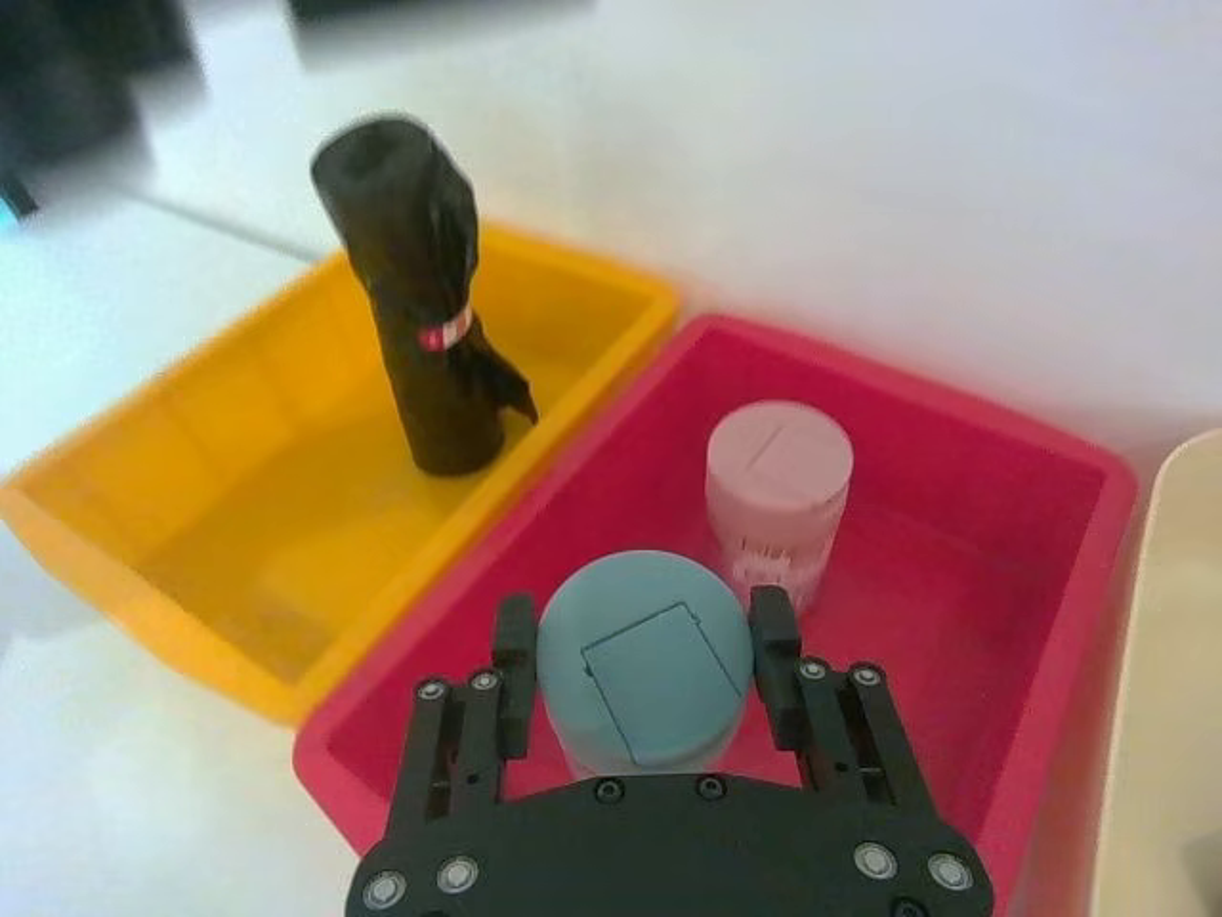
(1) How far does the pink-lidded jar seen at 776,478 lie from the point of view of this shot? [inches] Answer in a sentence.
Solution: Seen from the camera, the pink-lidded jar seen at 776,478 lies at a depth of 10.0 inches.
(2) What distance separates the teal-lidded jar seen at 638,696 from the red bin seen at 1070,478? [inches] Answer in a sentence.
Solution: The vector from the teal-lidded jar seen at 638,696 to the red bin seen at 1070,478 has a length of 8.0 inches.
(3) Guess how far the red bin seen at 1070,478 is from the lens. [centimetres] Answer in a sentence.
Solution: In this image, the depth of the red bin seen at 1070,478 is roughly 27.3 centimetres.
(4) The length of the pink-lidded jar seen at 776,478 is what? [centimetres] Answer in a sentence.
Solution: The longest measurement of the pink-lidded jar seen at 776,478 is around 7.2 centimetres.
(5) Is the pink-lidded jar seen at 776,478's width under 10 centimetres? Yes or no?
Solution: yes
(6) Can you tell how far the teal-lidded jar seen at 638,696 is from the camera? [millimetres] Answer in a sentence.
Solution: The teal-lidded jar seen at 638,696 lies at roughly 157 millimetres from the camera.
